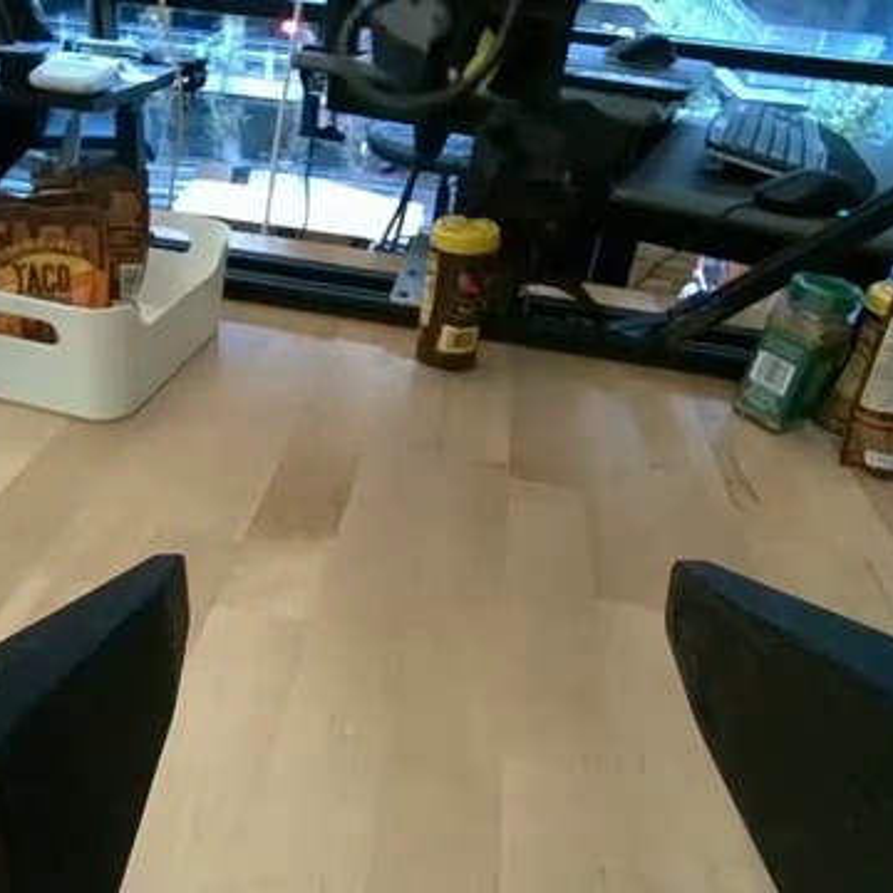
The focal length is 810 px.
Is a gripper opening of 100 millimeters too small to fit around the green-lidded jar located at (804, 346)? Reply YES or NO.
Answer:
NO.
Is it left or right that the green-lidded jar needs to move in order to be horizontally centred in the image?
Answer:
left
